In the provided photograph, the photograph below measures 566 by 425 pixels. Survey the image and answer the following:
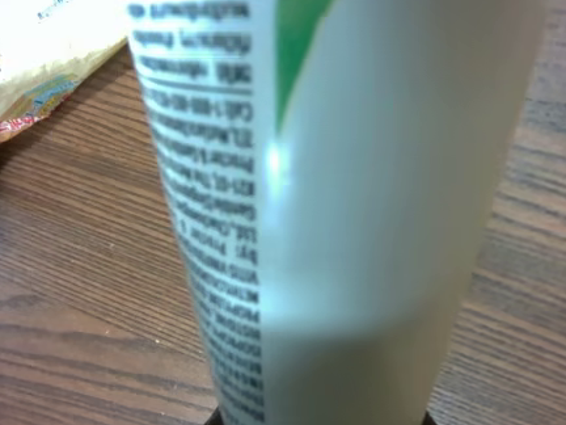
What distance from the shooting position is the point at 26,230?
0.268 meters

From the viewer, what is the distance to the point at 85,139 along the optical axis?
25.2 cm

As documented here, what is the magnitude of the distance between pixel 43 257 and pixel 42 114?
0.274 ft

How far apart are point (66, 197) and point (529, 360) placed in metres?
0.260

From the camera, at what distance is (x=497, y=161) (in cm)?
18.3

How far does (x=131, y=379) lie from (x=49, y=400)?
0.061 m

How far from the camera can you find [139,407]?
249mm

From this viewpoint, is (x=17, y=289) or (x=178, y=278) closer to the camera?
(x=178, y=278)

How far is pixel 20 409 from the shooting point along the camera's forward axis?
0.277 metres

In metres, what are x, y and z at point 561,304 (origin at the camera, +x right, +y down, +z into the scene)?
(0.124, 0.041, 0.178)

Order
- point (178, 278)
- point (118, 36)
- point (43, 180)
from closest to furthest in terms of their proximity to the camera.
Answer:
point (118, 36), point (178, 278), point (43, 180)

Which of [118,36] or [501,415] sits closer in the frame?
[501,415]

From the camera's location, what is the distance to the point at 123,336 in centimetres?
25.0

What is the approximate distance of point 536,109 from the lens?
17.7 centimetres

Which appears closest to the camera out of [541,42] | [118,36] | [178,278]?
[541,42]

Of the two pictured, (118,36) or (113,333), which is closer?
(118,36)

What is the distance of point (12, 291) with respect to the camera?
0.899 ft

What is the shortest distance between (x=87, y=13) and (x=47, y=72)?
0.111 feet

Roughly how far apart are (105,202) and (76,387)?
112mm

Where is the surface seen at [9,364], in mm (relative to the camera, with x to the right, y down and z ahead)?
(-168, 94, 278)

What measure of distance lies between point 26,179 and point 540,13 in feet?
0.942

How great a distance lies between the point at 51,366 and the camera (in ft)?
0.878

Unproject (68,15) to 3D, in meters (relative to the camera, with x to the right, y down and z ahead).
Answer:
(-0.096, -0.089, 0.199)
